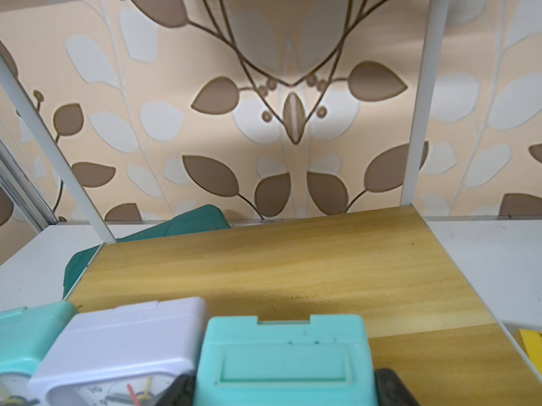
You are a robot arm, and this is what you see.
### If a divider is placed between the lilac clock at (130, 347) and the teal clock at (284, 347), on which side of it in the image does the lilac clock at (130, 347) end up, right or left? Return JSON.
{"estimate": "left"}

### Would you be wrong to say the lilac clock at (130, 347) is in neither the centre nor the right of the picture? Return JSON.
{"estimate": "no"}

